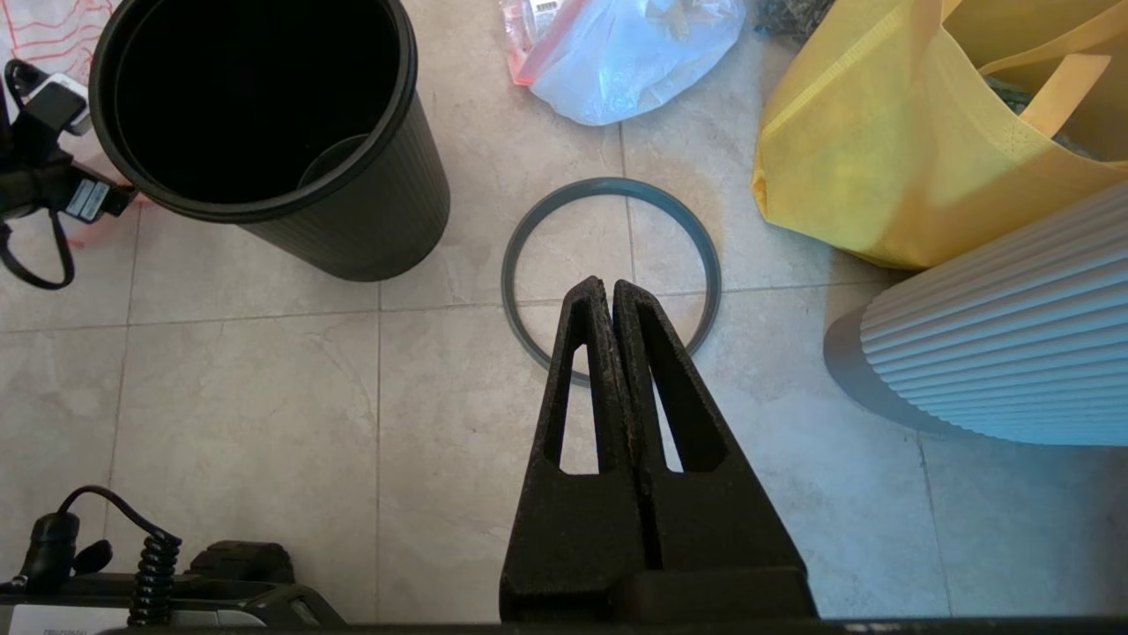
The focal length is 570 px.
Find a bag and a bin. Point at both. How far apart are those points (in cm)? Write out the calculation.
Bag: at (624, 51), depth: about 58.9 cm
Bin: at (260, 120), depth: about 60.8 cm
Difference across the image: about 39.8 cm
Depth difference = 60.8 - 58.9 = 1.9 cm
Straight-line distance = sqrt(difference across the image^2 + depth difference^2) = sqrt(39.8^2 + 1.9^2) = 39.8 cm
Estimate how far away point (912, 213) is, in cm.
50.9
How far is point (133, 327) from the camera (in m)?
0.67
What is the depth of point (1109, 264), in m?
0.29
